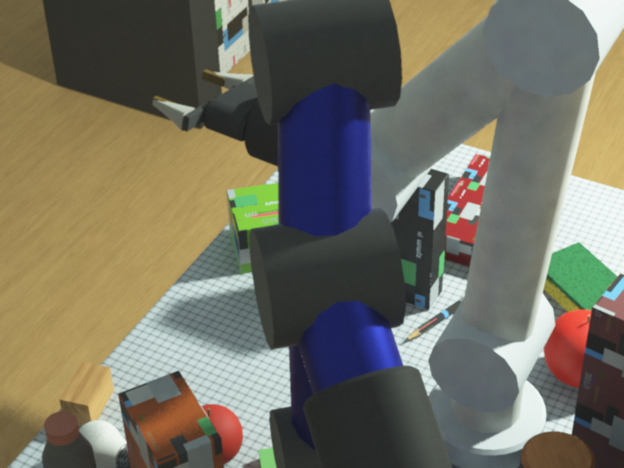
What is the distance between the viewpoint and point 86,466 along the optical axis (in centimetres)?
120.0

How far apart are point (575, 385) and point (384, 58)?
674mm

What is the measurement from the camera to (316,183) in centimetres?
78.8

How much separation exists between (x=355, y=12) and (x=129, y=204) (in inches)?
74.86

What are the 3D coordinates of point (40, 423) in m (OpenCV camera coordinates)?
(-0.459, 0.320, 2.206)

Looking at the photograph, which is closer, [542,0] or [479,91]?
[542,0]

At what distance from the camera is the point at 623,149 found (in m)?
2.762

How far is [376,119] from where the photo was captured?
1.141 metres

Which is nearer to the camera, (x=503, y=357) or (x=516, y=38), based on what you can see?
(x=516, y=38)

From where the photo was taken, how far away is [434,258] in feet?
4.743

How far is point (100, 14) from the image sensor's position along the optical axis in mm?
2787

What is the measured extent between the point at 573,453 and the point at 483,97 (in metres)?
0.340

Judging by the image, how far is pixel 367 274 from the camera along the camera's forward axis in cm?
77.8

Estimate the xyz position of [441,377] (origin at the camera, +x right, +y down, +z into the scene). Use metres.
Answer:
(0.125, 0.139, 1.257)

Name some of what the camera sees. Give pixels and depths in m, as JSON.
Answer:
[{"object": "sponge", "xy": [577, 278], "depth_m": 1.485}]

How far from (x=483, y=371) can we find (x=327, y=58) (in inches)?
20.40

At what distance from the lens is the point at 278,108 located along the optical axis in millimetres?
798

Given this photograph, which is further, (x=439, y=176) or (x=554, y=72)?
(x=439, y=176)
